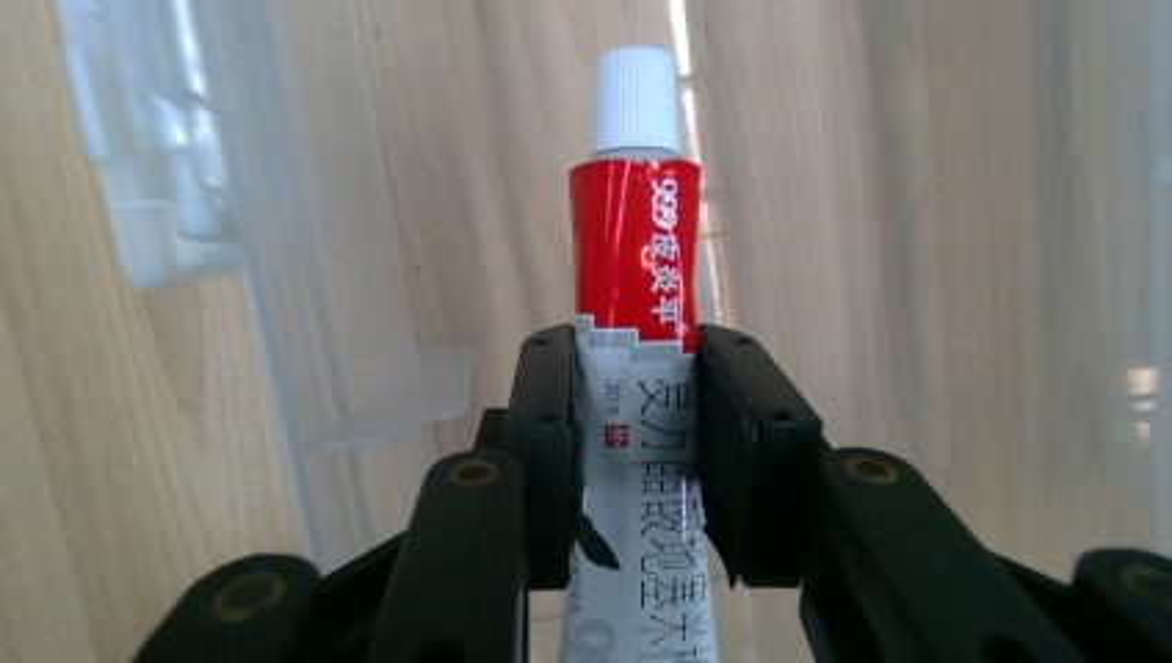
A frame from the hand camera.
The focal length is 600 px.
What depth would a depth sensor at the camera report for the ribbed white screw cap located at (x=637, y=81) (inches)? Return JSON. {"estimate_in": 3.8}
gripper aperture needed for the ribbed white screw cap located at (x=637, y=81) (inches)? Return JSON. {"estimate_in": 0.5}
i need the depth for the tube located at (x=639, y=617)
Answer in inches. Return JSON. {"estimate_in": 3.6}
